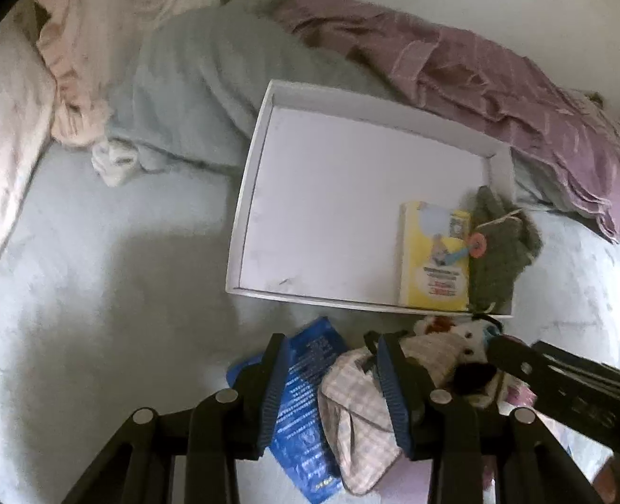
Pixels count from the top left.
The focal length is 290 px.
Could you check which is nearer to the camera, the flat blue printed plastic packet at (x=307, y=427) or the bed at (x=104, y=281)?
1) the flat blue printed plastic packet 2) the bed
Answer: 1
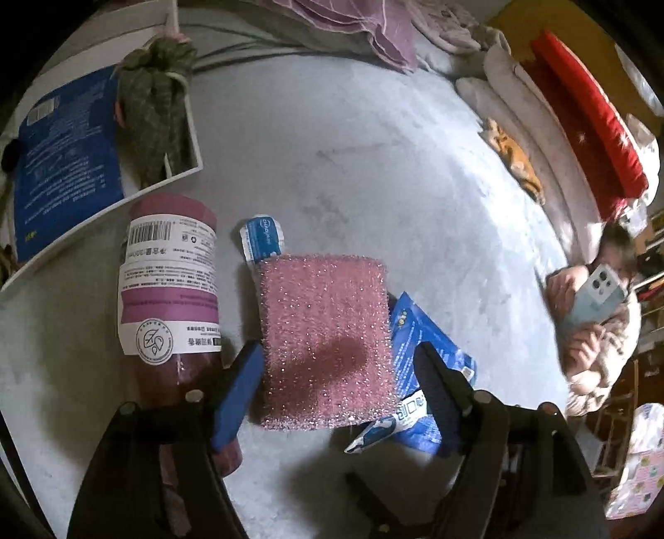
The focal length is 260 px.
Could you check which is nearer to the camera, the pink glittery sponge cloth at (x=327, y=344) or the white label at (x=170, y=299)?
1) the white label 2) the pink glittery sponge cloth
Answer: 1
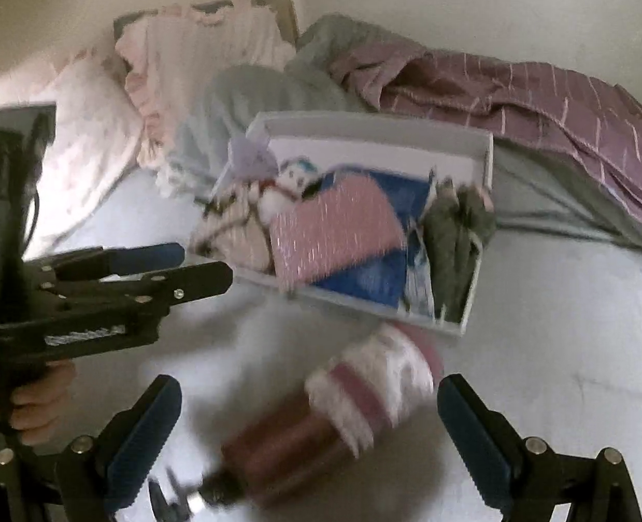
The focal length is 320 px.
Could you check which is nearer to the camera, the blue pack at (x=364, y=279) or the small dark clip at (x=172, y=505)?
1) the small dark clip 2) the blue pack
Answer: 1
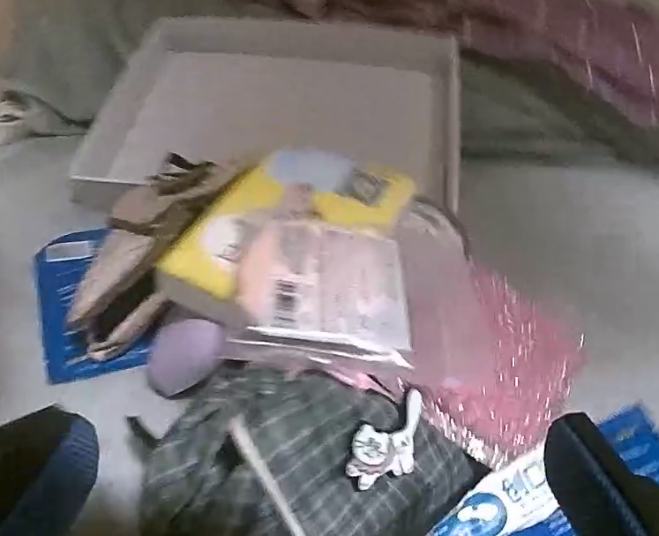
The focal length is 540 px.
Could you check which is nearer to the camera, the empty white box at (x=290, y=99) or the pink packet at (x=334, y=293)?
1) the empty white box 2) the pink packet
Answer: 2
